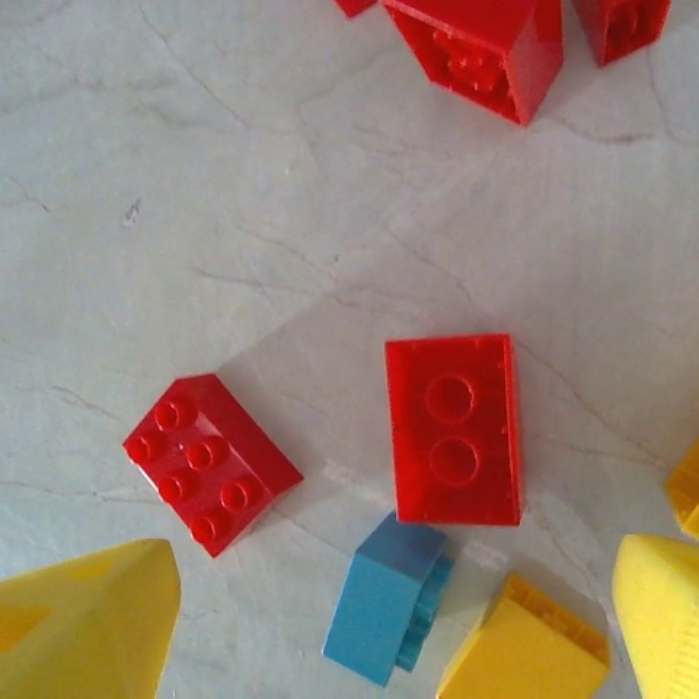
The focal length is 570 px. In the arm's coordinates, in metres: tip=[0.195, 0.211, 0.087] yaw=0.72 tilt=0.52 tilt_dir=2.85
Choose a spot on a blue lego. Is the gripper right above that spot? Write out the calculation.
Blue lego: pixel (399, 568)
Going straight down, the gripper lands at: (456, 484)
Offset right in the image ≈ -0.015 m
Offset up in the image ≈ -0.023 m
Image right, in the arm's axes = (cos(yaw), sin(yaw)) = (cos(0.72), sin(0.72)) = (0.752, 0.659)
Image up, in the arm's axes = (-sin(yaw), cos(yaw)) = (-0.659, 0.752)
Move = offset right · image right + offset up · image up = -0.015 · (0.752, 0.659) + (-0.023) · (-0.659, 0.752) = (0.004, -0.027) m
New position = tip + move = (0.195, 0.211) + (0.004, -0.027) = (0.199, 0.184) m
Distance to move = √(0.004² + (-0.027)²) = 0.027 m
Lined up (within 0.02 m)? 0.027 ≥ 0.02, so no
